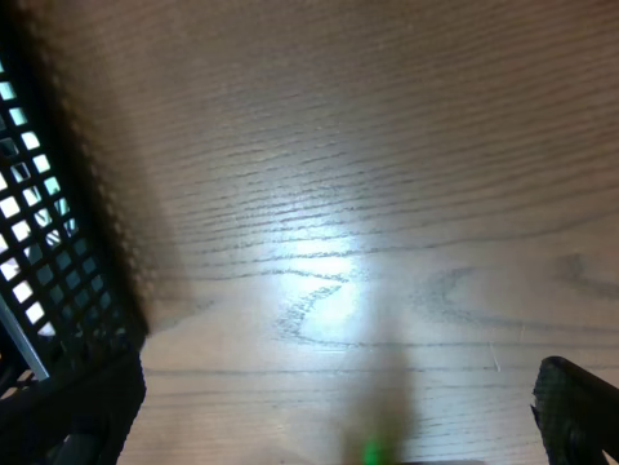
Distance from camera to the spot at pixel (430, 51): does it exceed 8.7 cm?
yes
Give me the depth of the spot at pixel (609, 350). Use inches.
~9.5 in
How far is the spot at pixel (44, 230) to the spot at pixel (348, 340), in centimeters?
~18.3 cm
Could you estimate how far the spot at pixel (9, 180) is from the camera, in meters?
~0.205 m
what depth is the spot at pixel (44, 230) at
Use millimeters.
~221 mm
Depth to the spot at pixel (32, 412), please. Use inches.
~2.8 in
